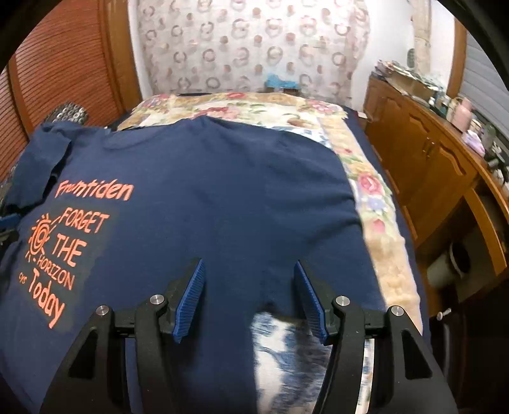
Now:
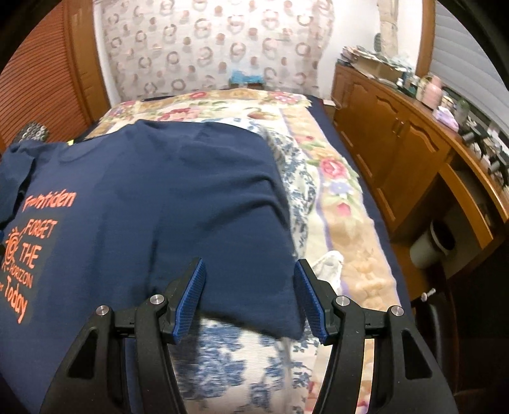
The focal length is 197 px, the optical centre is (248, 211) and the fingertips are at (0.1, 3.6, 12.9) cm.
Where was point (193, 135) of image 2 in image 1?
[269, 142]
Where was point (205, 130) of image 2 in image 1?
[282, 138]
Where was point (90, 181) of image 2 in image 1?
[150, 175]
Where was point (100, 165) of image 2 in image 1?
[162, 159]
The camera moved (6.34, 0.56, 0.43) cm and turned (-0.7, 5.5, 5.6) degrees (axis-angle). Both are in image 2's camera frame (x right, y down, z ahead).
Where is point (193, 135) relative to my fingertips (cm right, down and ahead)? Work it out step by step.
In image 1: (269, 142)
Lens distortion: too large to triangulate
Estimated depth ≈ 21.4 cm
Right of the camera ≈ -6.5 cm
Down from the camera ≈ -8.9 cm
From the fingertips = (right, down, depth) − fingertips = (-6.5, -8.9, 21.4) − (0.1, 3.6, 12.9) = (-6.6, -12.5, 8.5) cm
Would closing now pinch that exact spot? no
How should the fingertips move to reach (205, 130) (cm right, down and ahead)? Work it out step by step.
In image 1: (282, 138)
Lens distortion: too large to triangulate
Estimated depth ≈ 22.2 cm
Right of the camera ≈ -5.2 cm
Down from the camera ≈ -9.9 cm
From the fingertips = (right, down, depth) − fingertips = (-5.2, -9.9, 22.2) − (0.1, 3.6, 12.9) = (-5.3, -13.5, 9.3) cm
Would closing now pinch that exact spot? no
